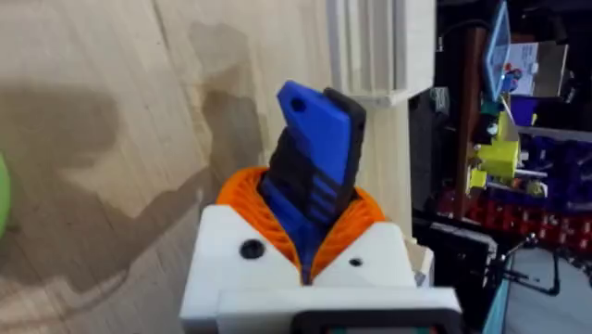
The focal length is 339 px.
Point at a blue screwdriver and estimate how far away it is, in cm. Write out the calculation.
Location: (313, 172)
Endpoints: (263, 175), (354, 192)
Span in pixels = sqrt((354 - 263)^2 + (192 - 175)^2) = 93 px
Physical span ≈ 4.7 cm
Distance from the camera = focal length * physical span / span in pixels = 339 * 4.7 / 93 = 17.1 cm
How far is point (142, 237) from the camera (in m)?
0.181
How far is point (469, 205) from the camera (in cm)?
129.2
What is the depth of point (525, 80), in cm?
134.4
